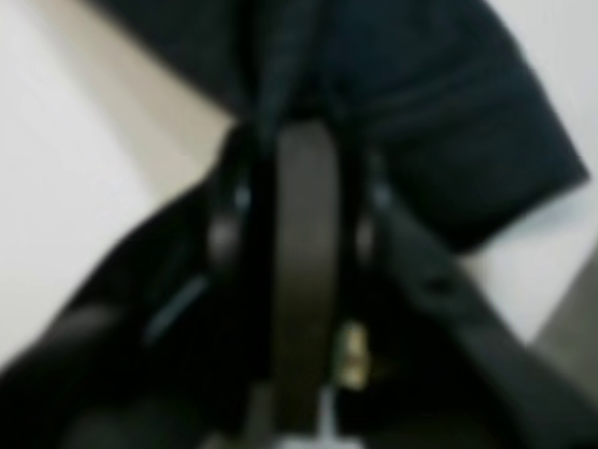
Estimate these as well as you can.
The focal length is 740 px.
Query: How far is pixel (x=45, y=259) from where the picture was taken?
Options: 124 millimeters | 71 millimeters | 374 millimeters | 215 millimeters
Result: 124 millimeters
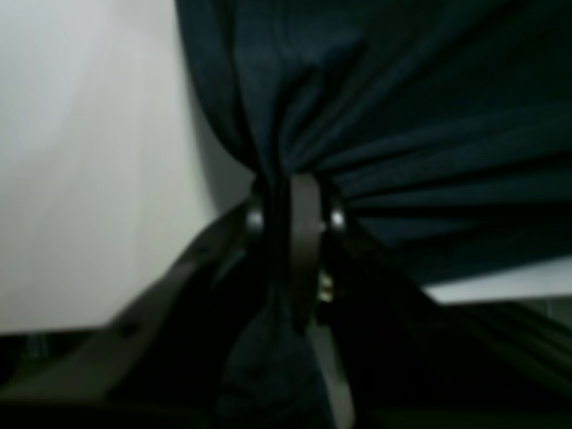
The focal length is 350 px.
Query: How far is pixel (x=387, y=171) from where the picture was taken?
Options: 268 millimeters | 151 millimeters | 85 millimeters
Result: 151 millimeters
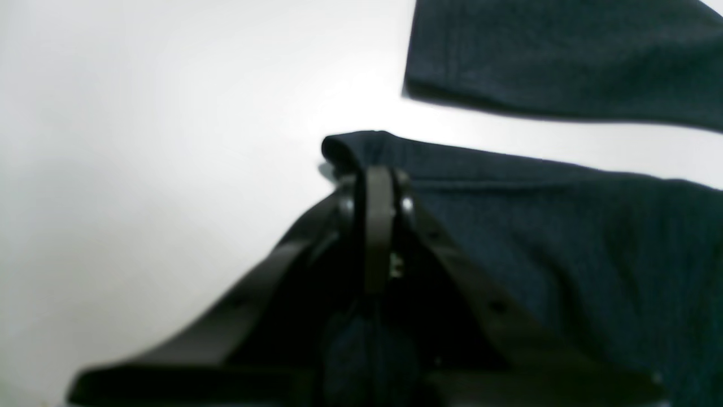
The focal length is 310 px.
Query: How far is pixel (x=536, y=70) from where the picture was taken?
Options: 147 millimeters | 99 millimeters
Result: 147 millimeters
